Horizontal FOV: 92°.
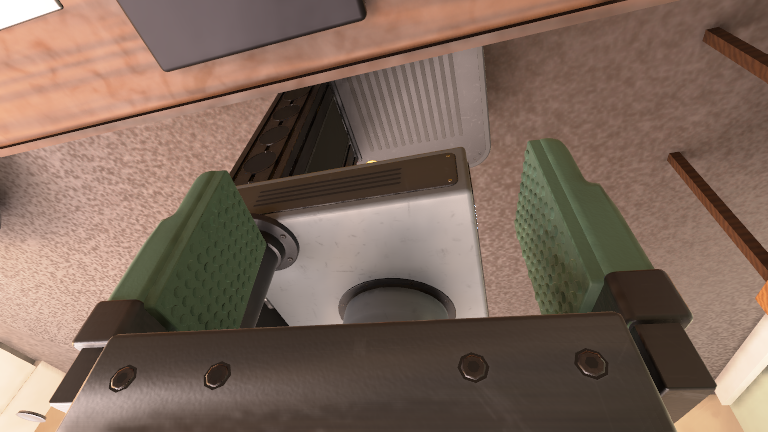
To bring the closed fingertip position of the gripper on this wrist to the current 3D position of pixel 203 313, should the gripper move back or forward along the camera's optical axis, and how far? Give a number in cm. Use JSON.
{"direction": "back", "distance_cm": 2.7}

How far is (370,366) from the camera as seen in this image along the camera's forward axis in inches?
2.44

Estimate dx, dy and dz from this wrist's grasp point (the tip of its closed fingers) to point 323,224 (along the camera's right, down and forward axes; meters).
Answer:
(-0.063, 0.015, 0.269)

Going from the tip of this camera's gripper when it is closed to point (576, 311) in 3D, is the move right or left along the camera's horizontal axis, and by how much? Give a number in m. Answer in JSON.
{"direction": "right", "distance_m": 0.045}

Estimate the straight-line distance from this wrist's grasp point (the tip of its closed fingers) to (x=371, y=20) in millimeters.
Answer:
280

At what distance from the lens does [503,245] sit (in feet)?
5.34

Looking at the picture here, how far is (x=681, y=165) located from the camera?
3.969 feet

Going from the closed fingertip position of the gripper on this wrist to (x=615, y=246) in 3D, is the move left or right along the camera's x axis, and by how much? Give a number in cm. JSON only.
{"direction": "right", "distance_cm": 5.1}

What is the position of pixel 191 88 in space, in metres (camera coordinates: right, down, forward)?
(-0.209, -0.139, 0.409)

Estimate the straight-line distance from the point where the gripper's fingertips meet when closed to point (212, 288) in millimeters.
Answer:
59

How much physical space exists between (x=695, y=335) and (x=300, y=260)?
2.42m

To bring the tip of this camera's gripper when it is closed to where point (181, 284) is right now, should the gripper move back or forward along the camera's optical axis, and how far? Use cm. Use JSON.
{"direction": "back", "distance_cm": 3.5}

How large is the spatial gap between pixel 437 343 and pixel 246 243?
9.1 centimetres

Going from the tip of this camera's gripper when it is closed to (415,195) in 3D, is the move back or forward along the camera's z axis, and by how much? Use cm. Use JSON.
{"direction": "forward", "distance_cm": 23.9}

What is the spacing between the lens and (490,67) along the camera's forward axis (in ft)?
3.64

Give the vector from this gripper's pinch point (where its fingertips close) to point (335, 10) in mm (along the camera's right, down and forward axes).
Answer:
(-41, -175, 200)

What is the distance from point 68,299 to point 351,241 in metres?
2.60

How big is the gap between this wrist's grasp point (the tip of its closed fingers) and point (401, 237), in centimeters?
27.6

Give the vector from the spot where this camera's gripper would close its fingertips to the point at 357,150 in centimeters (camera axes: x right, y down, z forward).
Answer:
(-7.1, -17.5, 90.4)

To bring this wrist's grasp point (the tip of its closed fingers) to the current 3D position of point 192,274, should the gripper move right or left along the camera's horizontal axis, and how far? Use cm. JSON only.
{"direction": "left", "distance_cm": 5.0}
